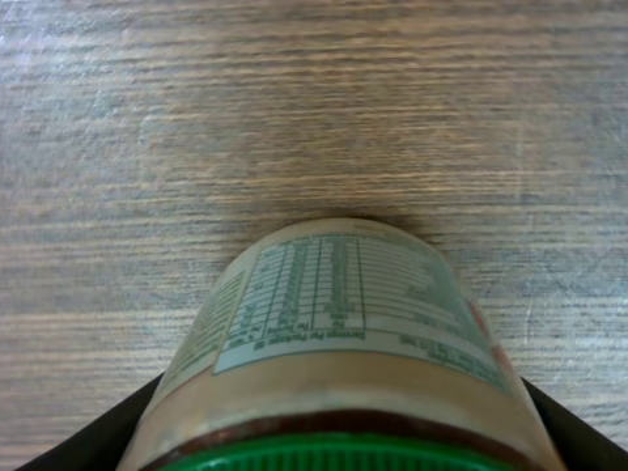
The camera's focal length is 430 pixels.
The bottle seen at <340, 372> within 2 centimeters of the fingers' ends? No
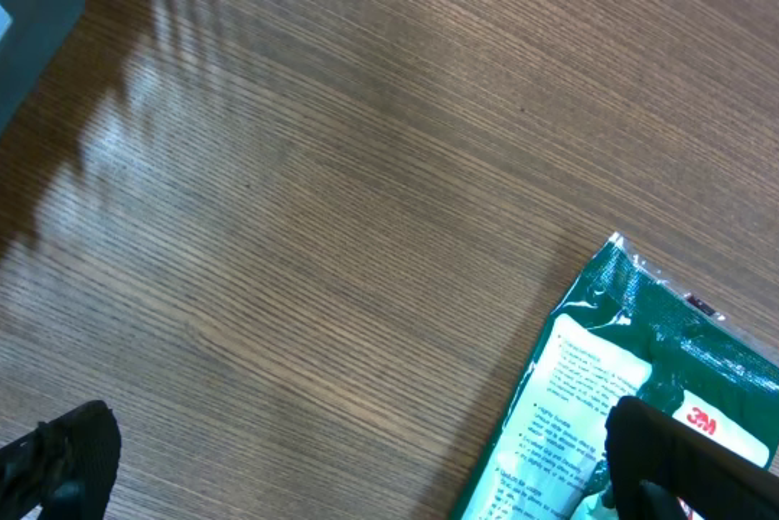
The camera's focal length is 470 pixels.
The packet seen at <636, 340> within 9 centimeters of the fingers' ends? No
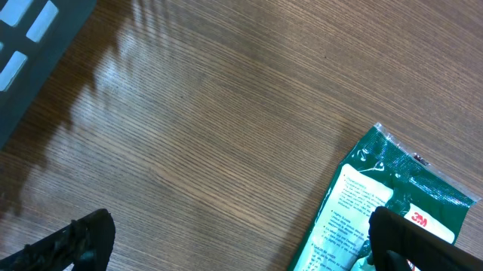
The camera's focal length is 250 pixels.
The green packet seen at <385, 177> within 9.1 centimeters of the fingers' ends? No
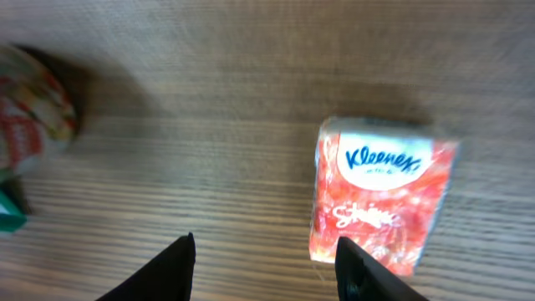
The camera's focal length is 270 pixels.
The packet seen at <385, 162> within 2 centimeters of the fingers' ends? No
